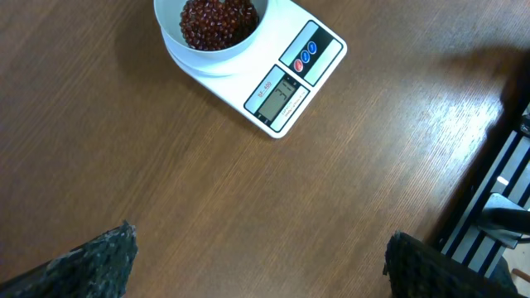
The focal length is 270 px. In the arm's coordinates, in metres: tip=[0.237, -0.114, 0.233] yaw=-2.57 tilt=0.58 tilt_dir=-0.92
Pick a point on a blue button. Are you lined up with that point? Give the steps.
Blue button: pixel (311, 45)
Where the gripper would land: (274, 199)
Offset right in the picture: about 0.046 m
Offset up in the picture: about 0.192 m
Picture right, in the arm's axes = (cos(yaw), sin(yaw)) = (cos(-2.57), sin(-2.57)) = (-0.841, -0.541)
Picture up, in the arm's axes = (-sin(yaw), cos(yaw)) = (0.541, -0.841)
Move = offset right * picture right + offset up * picture up = 0.046 * (-0.841, -0.541) + 0.192 * (0.541, -0.841) = (0.065, -0.186) m
New position = tip + move = (0.237, -0.114) + (0.065, -0.186) = (0.302, -0.300) m
Length of the move = sqrt(0.065^2 + (-0.186)^2) = 0.197 m
Lined up (within 0.02 m)? 0.197 >= 0.02, so no
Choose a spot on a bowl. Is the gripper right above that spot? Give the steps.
Bowl: pixel (168, 20)
Where the gripper would land: (274, 199)
Offset right in the picture: about -0.117 m
Offset up in the picture: about 0.199 m
Picture right, in the arm's axes = (cos(yaw), sin(yaw)) = (cos(-2.57), sin(-2.57)) = (-0.841, -0.541)
Picture up, in the arm's axes = (-sin(yaw), cos(yaw)) = (0.541, -0.841)
Move = offset right * picture right + offset up * picture up = -0.117 * (-0.841, -0.541) + 0.199 * (0.541, -0.841) = (0.206, -0.104) m
New position = tip + move = (0.237, -0.114) + (0.206, -0.104) = (0.443, -0.218) m
Length of the move = sqrt(0.206^2 + (-0.104)^2) = 0.231 m
Lined up (within 0.02 m)? 0.231 >= 0.02, so no
